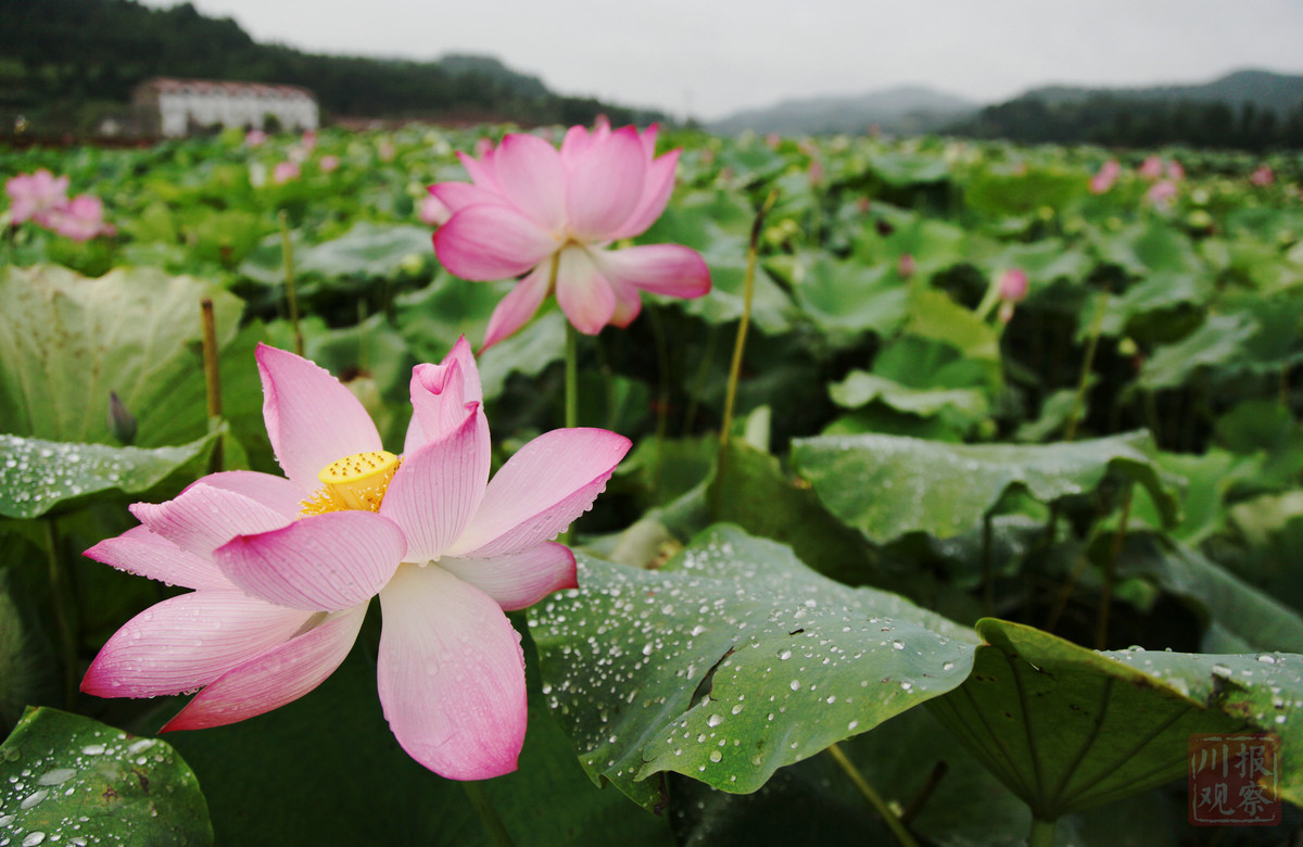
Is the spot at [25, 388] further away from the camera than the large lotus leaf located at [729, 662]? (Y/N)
Y
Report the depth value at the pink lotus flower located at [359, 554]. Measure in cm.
34.2 cm
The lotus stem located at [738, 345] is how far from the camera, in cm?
70.3 cm
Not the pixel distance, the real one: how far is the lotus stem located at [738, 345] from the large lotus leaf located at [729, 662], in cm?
31.7 cm
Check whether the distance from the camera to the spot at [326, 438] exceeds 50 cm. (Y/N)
N
